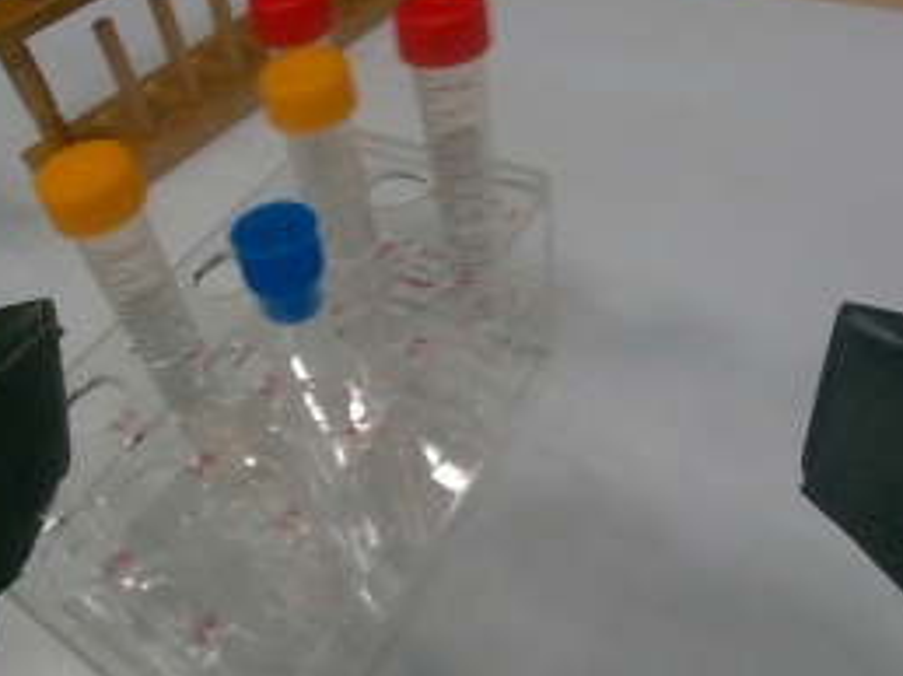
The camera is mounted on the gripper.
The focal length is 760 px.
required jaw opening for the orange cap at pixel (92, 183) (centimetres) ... 1.9
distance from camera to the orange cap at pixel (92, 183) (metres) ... 0.153
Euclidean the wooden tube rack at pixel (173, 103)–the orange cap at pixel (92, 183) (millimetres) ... 250
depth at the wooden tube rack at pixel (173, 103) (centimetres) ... 38.9
